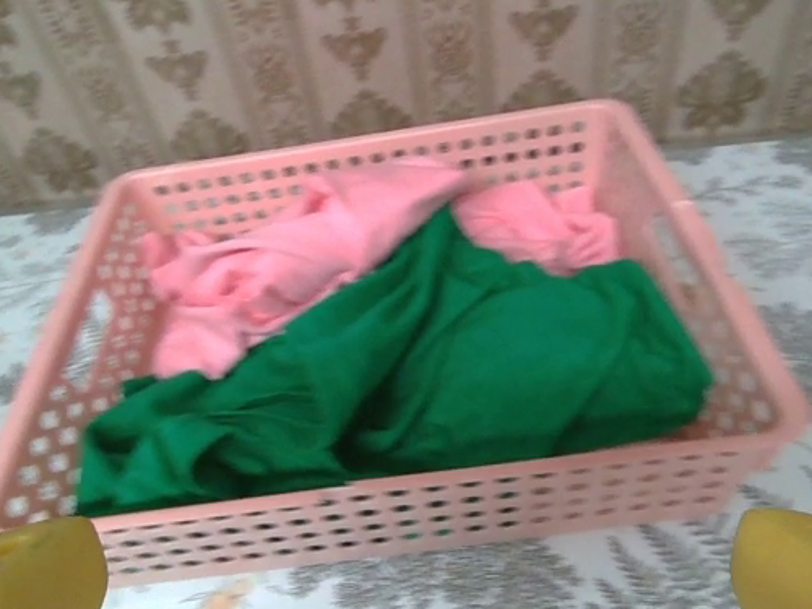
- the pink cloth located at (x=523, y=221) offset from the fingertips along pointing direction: 333 mm
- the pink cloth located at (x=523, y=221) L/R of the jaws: right
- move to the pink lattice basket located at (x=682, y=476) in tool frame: right 113 mm / down 105 mm / forward 137 mm
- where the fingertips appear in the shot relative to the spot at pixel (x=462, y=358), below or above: below
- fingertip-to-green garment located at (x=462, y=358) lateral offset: right 28 mm
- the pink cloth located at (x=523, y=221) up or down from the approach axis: down
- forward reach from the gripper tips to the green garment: 224 mm
